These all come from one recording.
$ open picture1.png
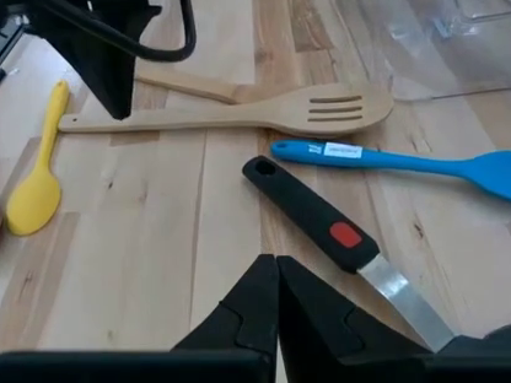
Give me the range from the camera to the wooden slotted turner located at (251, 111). About 34.4 centimetres.
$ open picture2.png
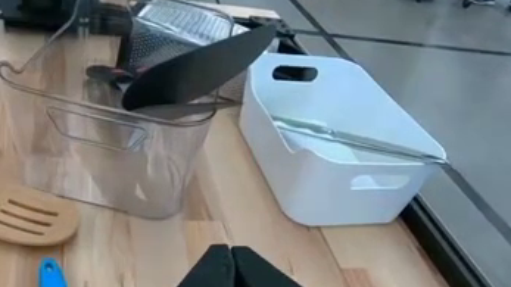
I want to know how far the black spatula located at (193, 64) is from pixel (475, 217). My estimate is 217.6 centimetres.
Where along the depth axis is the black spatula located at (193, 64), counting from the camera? 29.6 centimetres from the camera.
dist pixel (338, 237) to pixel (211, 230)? approx 11.9 centimetres
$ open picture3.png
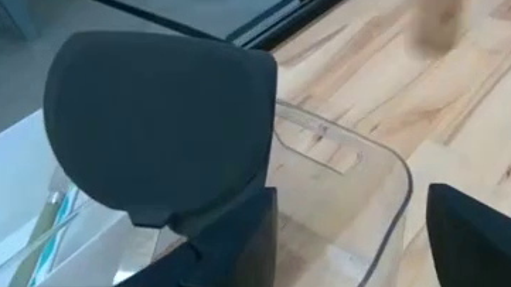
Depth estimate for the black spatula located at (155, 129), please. Roughly 27.2 centimetres from the viewpoint.
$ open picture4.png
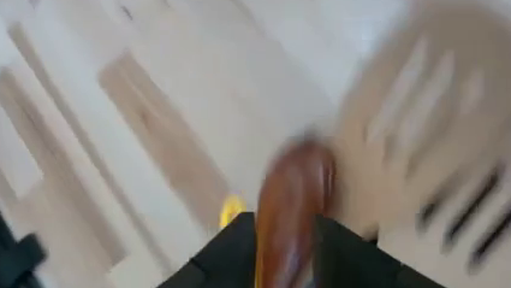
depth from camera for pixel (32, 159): Depth: 33.5 centimetres.
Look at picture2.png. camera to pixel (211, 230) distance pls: Depth: 41.1 centimetres.
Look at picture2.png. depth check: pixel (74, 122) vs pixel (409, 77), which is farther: pixel (409, 77)
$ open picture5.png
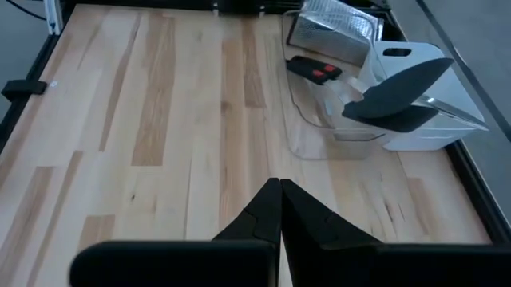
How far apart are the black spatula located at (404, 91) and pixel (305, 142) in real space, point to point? Straight line: 16.5 centimetres.
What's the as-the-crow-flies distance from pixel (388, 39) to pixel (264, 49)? Around 27.6 centimetres.
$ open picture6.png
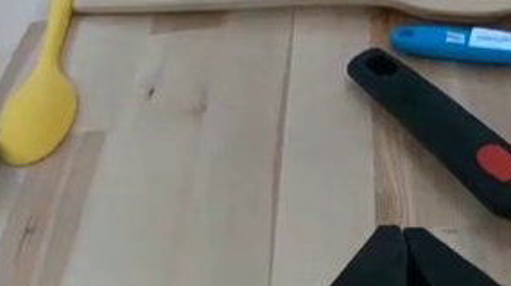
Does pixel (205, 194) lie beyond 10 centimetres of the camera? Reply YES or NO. YES
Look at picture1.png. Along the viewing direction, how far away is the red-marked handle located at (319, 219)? 24.9 centimetres from the camera.
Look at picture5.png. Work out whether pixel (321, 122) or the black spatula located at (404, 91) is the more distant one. pixel (321, 122)
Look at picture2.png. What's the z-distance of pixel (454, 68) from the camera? Close to 366.3 centimetres.
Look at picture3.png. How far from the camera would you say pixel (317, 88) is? Depth: 46.3 centimetres.
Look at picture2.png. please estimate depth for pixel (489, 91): I'd say 345.0 centimetres.
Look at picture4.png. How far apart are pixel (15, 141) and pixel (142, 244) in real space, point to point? Approximately 15.3 centimetres.
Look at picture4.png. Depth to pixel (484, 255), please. 25.0 centimetres or so.
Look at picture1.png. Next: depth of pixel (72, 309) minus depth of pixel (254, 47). Estimated -18.8 centimetres.
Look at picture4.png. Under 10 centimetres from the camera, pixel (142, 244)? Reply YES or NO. NO
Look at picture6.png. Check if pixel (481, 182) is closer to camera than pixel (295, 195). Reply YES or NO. YES
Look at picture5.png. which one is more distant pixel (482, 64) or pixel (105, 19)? Pixel (482, 64) is the more distant one.
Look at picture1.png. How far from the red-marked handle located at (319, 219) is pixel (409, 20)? 30.1 centimetres
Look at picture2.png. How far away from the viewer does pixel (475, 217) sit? About 220.4 centimetres.
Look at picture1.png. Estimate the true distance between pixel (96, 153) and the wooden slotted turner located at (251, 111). About 14.2 centimetres, straight-line.
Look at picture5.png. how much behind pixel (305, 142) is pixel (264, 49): 11.4 centimetres behind.
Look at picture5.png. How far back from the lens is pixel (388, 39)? About 57.0 centimetres from the camera.
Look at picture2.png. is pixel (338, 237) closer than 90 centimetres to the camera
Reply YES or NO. YES
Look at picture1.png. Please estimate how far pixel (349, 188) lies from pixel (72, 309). 20.6 centimetres or so.
